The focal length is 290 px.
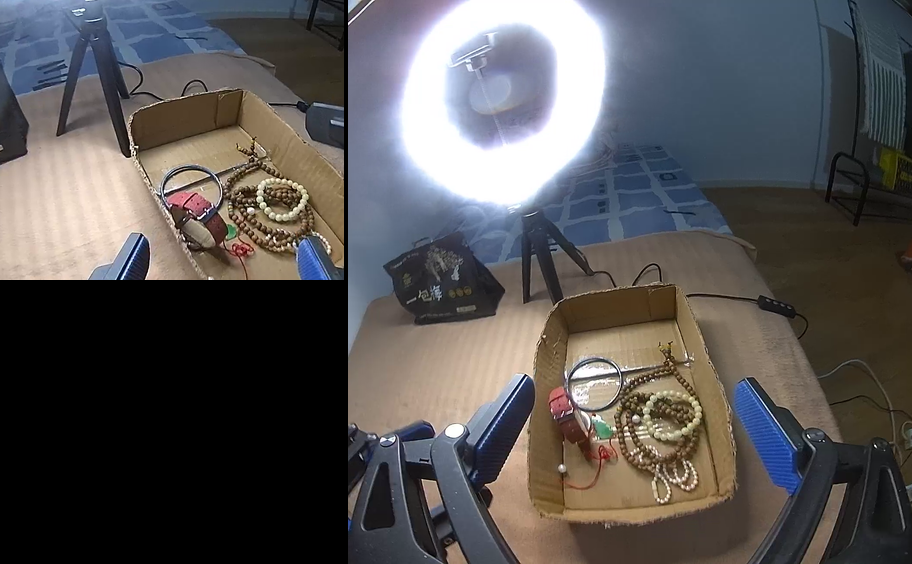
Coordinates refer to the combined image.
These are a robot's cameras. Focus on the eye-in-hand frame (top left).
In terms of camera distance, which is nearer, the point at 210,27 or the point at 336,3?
the point at 210,27

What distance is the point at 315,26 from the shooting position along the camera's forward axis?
5.892 ft

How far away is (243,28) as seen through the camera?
5.502 ft

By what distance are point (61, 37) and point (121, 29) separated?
0.556 feet

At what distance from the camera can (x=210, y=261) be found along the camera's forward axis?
263 mm

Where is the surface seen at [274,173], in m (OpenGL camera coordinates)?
(0.126, -0.041, -0.346)

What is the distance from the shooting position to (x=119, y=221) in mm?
308

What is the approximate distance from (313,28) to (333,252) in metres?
1.95

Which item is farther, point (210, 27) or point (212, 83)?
point (210, 27)

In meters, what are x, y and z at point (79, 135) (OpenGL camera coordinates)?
(-0.137, 0.008, -0.417)

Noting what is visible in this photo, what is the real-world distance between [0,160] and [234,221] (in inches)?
12.96

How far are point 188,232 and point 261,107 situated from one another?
18.7cm

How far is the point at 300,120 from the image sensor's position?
0.45 meters

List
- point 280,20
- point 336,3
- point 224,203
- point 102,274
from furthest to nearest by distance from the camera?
point 280,20 > point 336,3 > point 224,203 > point 102,274

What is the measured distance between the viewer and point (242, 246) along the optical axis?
0.882ft

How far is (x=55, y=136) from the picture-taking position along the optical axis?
41.5cm

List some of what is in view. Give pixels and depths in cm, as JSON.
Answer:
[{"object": "box", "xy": [308, 173], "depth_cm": 31.1}]

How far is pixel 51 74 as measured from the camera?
580mm
